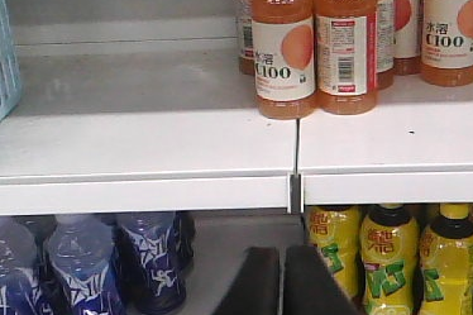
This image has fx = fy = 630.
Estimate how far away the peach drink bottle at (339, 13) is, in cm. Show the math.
Physical span ≈ 5.8 cm
Opposite edges: (316, 13), (376, 13)
Span in pixels = 376 - 316 = 60 px
Depth = focal length · physical span / span in pixels = 630 · 5.8 / 60 = 60.9 cm
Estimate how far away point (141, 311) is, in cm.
82.0
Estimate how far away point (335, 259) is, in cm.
74.7
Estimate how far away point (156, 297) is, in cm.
80.9
